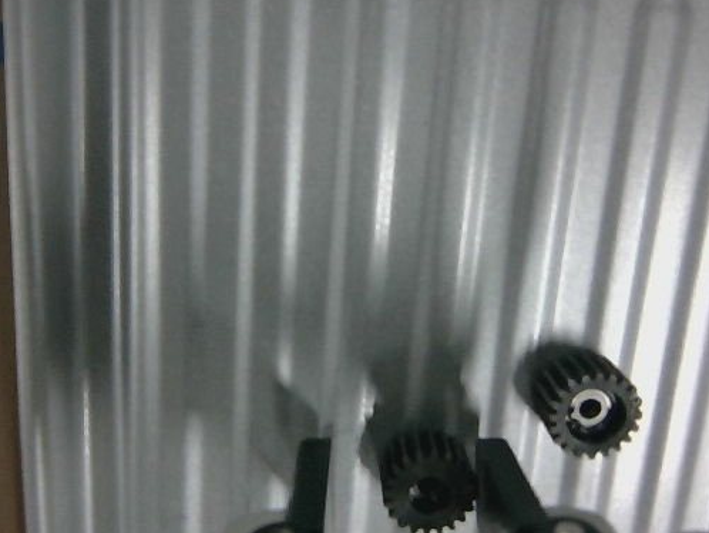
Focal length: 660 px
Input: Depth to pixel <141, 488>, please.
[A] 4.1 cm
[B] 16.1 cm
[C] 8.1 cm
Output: B
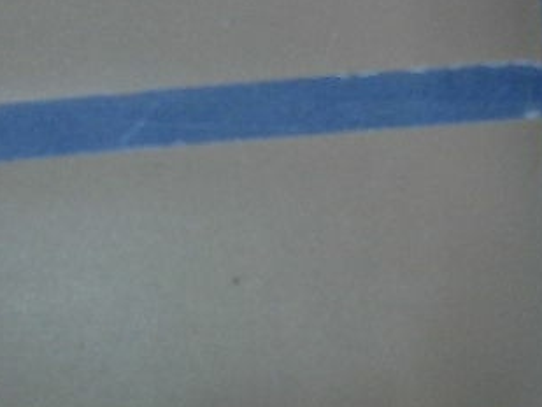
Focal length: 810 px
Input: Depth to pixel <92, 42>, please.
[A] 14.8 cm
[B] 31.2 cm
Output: A
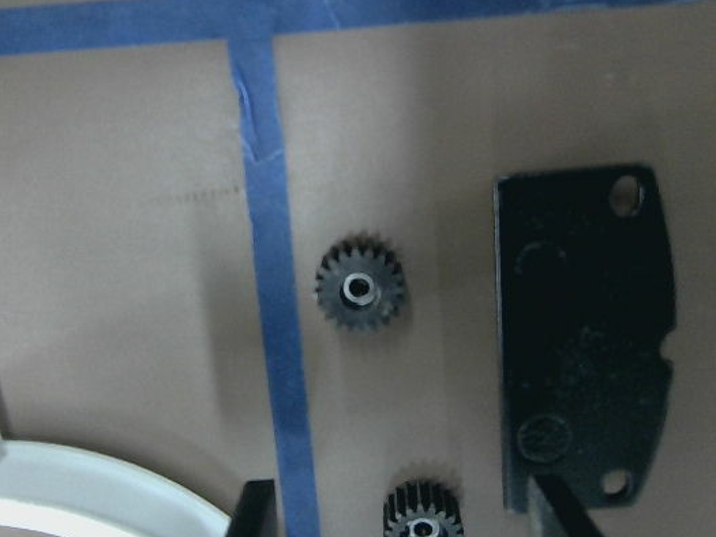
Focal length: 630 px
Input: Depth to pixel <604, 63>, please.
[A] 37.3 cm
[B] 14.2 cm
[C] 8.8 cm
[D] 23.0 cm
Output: B
